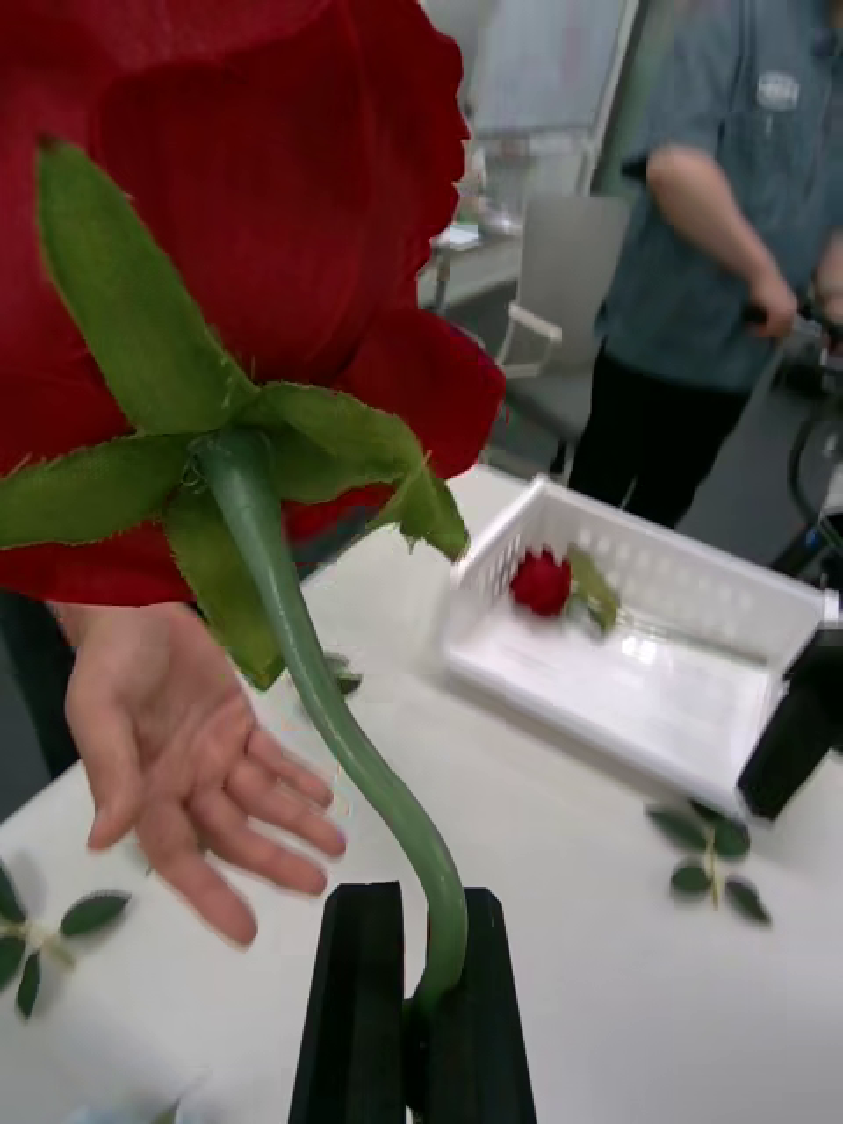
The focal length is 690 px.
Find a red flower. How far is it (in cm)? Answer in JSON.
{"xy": [543, 583], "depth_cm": 78.8}
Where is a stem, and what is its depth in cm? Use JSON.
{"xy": [237, 469], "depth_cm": 7.8}
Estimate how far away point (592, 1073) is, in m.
0.459
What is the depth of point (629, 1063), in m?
0.468
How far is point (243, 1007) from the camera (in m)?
0.461
